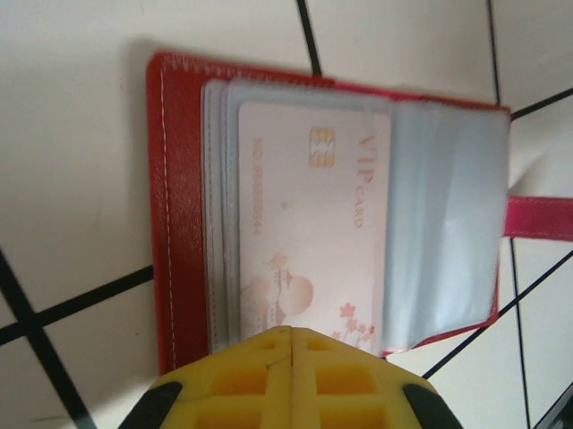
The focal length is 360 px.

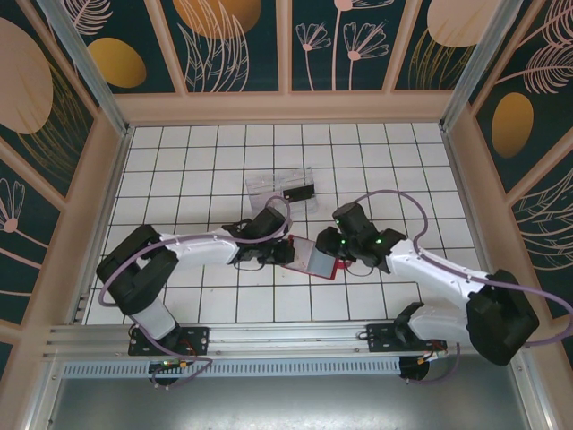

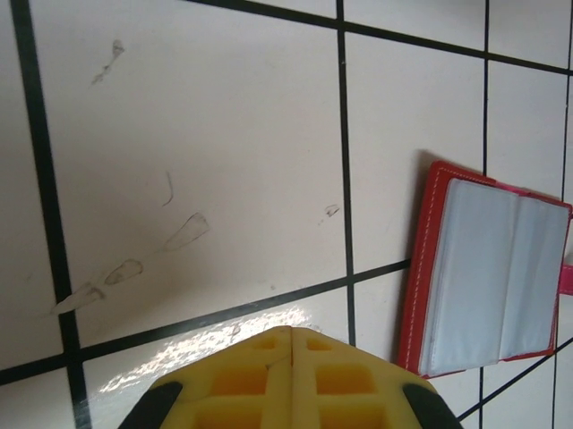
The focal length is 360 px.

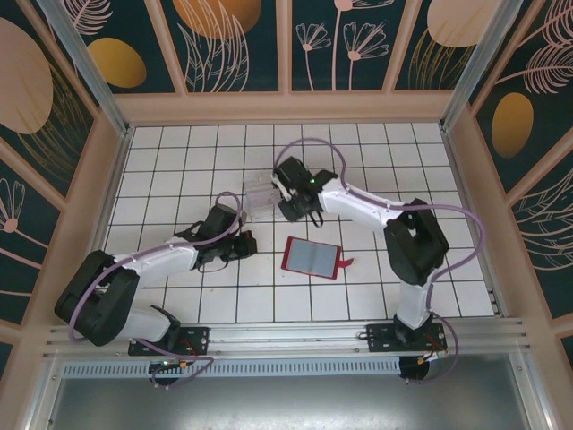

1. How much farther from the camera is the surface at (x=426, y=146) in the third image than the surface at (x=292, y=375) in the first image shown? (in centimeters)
9.8 centimeters
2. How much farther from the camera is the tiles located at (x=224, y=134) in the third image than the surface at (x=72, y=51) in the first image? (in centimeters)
3.1 centimeters
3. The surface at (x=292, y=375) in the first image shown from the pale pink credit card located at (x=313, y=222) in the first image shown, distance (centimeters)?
roughly 5.2 centimeters
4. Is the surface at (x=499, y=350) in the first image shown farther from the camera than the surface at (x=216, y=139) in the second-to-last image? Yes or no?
yes
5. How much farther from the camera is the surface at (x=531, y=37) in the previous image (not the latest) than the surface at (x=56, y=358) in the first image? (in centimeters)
11.8 centimeters
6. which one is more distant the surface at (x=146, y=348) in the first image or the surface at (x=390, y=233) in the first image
the surface at (x=390, y=233) in the first image
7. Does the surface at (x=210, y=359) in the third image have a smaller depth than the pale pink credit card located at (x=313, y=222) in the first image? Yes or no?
yes
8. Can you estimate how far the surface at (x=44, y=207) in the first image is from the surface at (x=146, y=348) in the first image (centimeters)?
roughly 4.6 centimeters
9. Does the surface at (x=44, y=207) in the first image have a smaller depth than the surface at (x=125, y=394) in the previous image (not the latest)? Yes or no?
yes
